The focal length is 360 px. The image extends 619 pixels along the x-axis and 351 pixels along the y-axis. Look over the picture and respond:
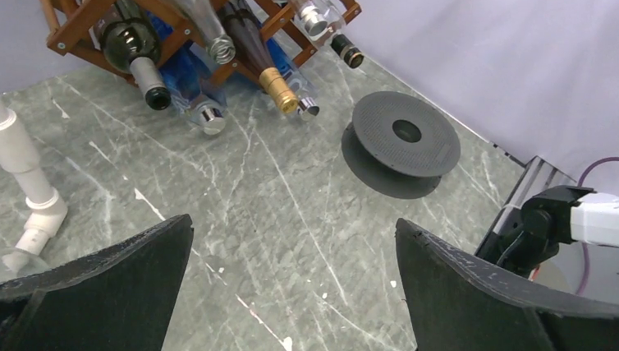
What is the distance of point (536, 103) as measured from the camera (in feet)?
2.35

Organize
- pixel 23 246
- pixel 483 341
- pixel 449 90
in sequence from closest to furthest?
pixel 483 341 < pixel 23 246 < pixel 449 90

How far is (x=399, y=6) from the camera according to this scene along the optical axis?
2.606 feet

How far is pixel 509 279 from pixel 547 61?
0.75m

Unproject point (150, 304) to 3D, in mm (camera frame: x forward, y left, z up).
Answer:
(110, 50, -41)

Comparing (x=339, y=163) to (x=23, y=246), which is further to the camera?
(x=339, y=163)

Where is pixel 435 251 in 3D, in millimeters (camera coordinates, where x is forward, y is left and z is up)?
(105, -37, -22)

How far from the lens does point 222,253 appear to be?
18.83 inches

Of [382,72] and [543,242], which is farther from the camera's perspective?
[382,72]

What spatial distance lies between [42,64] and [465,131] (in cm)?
79.9

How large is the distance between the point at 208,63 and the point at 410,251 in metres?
0.56

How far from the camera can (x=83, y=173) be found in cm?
50.2

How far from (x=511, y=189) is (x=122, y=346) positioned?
74.6 centimetres

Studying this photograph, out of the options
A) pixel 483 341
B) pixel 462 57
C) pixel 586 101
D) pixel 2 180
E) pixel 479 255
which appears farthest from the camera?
pixel 462 57

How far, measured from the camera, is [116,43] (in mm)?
436

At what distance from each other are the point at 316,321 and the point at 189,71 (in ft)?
1.36

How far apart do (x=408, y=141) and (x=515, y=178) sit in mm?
257

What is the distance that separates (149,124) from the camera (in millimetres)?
581

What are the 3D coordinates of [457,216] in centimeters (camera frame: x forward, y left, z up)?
(61.5, -25.8, -7.1)

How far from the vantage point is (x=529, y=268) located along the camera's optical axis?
552 mm

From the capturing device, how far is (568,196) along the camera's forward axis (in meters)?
0.48

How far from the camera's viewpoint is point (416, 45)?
0.81m

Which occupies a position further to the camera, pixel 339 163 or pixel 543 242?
pixel 339 163
